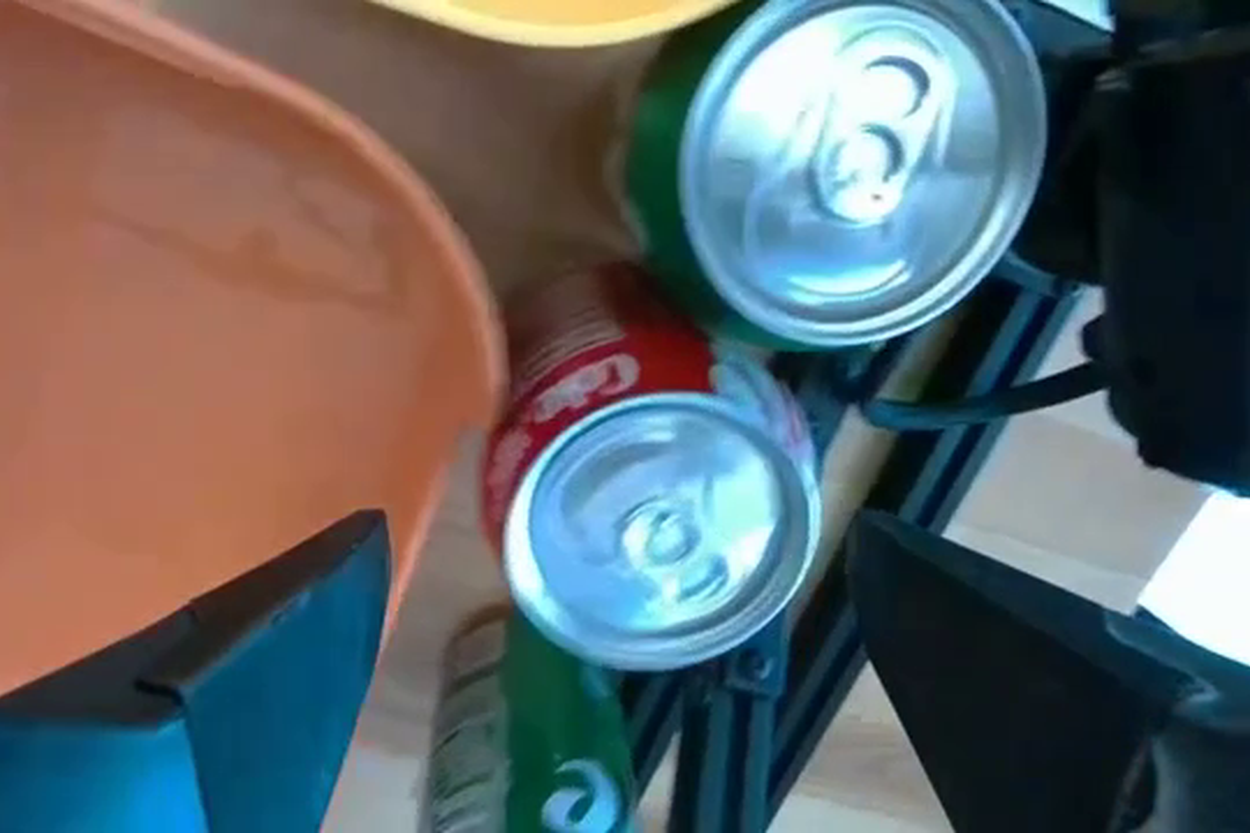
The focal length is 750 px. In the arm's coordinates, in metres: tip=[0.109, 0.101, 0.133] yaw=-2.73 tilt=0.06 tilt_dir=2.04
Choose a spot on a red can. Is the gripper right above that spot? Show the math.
Red can: at (649, 521)
Spot straight below the gripper: (622, 467)
Offset right in the picture ≈ 0.005 m
Offset up in the picture ≈ -0.011 m
Picture right, in the arm's axes = (cos(yaw), sin(yaw)) = (cos(-2.73), sin(-2.73)) = (-0.916, -0.400)
Picture up, in the arm's axes = (-sin(yaw), cos(yaw)) = (0.400, -0.916)
Move = offset right × picture right + offset up × picture up = 0.005 × (-0.916, -0.400) + (-0.011) × (0.400, -0.916) = (-0.009, 0.008) m
Goal = tip + move = (0.109, 0.101) + (-0.009, 0.008) = (0.100, 0.109) m
Distance to move = √((-0.009)² + 0.008²) = 0.012 m
Lined up (within 0.02 m)? 0.012 < 0.02, so yes
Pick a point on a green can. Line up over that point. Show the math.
Green can: at (841, 151)
Spot straight below the gripper: (622, 467)
Offset right in the picture ≈ 0.032 m
Offset up in the picture ≈ 0.053 m
Picture right, in the arm's axes = (cos(yaw), sin(yaw)) = (cos(-2.73), sin(-2.73)) = (-0.916, -0.400)
Picture up, in the arm's axes = (-sin(yaw), cos(yaw)) = (0.400, -0.916)
Move = offset right × picture right + offset up × picture up = 0.032 × (-0.916, -0.400) + 0.053 × (0.400, -0.916) = (-0.008, -0.061) m
Goal = tip + move = (0.109, 0.101) + (-0.008, -0.061) = (0.101, 0.040) m
Distance to move = √((-0.008)² + (-0.061)²) = 0.062 m
Lined up to begin with (within 0.02 m)? 0.062 ≥ 0.02, so no
